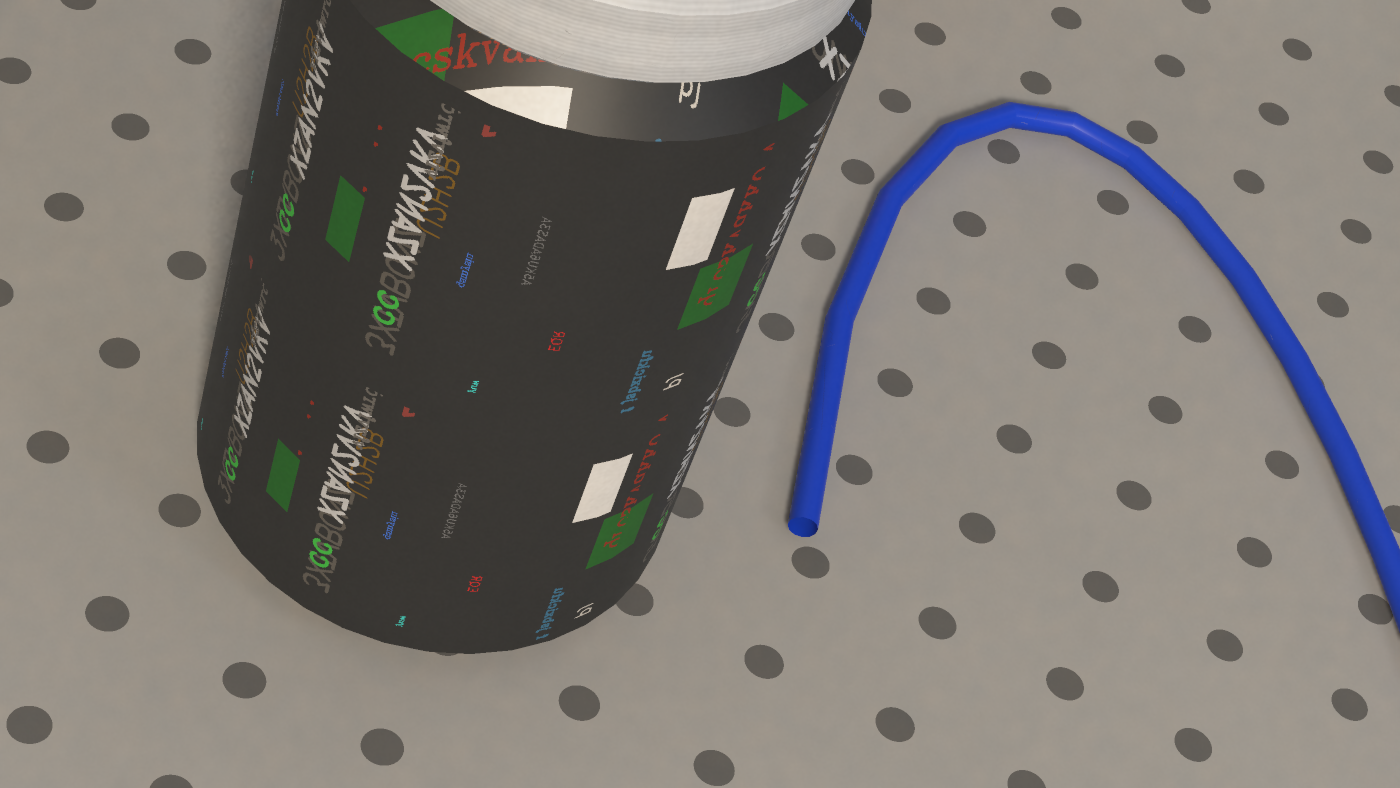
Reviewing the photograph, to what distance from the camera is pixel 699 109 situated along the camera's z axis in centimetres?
34.7

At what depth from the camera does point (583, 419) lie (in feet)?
1.266

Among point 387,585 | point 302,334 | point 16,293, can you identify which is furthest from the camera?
point 16,293

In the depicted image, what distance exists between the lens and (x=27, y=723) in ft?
1.327

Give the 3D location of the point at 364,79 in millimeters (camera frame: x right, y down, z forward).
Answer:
(-41, -39, 351)

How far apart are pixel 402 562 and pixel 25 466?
6.6cm

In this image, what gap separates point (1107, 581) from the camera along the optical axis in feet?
1.556

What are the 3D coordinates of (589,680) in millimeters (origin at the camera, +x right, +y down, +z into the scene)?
(-17, 43, 434)

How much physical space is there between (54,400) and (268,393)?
0.057 meters

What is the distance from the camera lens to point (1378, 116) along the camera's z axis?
57.3 cm

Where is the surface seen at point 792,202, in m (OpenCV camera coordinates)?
(0.012, -0.025, 0.380)

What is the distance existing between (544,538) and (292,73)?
0.079 metres

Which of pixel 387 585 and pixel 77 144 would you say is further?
pixel 77 144

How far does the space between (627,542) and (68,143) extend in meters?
0.127

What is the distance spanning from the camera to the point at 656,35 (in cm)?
33.5

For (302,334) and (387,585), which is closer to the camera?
(302,334)

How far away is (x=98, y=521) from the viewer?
43.0 centimetres

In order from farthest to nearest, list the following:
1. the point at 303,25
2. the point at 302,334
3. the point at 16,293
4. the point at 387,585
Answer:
the point at 16,293, the point at 387,585, the point at 302,334, the point at 303,25

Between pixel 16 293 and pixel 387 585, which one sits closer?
pixel 387 585

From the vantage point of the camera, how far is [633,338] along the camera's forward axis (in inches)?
14.77

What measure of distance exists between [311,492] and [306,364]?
0.023 metres

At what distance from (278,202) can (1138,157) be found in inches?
8.30

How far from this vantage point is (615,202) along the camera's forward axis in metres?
0.352
